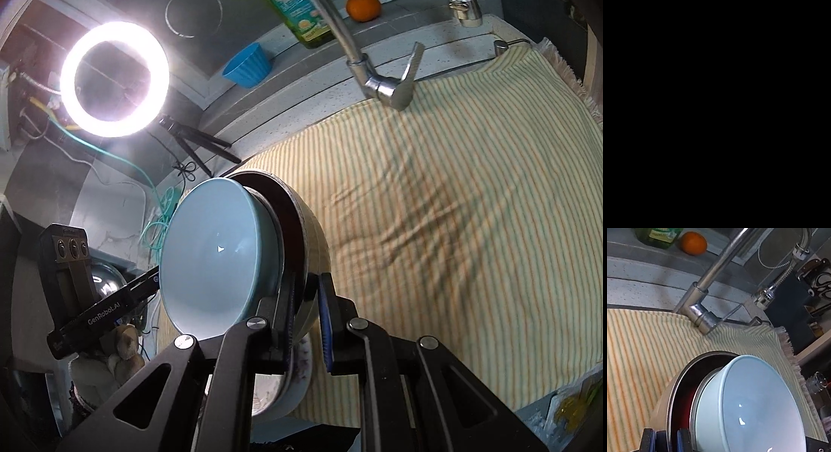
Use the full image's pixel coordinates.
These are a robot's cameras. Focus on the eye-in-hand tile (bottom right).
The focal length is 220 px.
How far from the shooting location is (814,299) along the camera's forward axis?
0.652m

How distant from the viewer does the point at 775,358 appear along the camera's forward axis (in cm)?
56.4

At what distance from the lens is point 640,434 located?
0.737 ft

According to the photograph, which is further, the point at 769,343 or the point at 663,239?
the point at 769,343

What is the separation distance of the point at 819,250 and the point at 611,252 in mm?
671

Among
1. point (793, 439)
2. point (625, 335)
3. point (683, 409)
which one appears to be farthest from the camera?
point (625, 335)

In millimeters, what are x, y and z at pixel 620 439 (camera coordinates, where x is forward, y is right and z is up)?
(206, -109, -112)

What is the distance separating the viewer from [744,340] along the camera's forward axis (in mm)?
524

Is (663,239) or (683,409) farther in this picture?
(663,239)

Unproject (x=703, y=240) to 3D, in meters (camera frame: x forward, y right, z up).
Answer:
(0.527, -0.027, 0.264)

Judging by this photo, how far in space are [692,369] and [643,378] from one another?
17.1 cm

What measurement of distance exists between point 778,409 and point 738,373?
61 mm

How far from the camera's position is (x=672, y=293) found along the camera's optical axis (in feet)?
1.750

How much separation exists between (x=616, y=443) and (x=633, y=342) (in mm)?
160

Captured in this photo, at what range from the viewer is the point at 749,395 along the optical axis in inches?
6.20

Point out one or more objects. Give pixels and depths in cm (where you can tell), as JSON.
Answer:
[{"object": "pale blue bowl", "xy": [752, 423], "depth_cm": 15.6}, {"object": "outer metal bowl", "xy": [668, 391]}, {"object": "tap", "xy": [722, 263], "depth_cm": 36.8}]

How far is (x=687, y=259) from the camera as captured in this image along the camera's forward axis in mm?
520

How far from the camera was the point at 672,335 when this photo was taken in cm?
37.6
